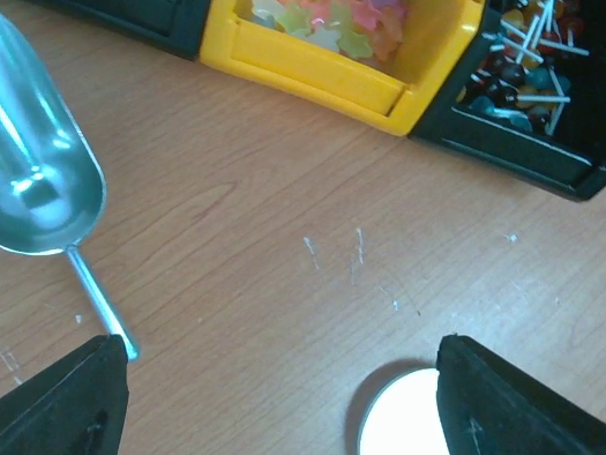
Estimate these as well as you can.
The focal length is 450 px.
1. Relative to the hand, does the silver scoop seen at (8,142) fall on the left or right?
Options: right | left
left
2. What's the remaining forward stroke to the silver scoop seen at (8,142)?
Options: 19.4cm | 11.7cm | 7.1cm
11.7cm
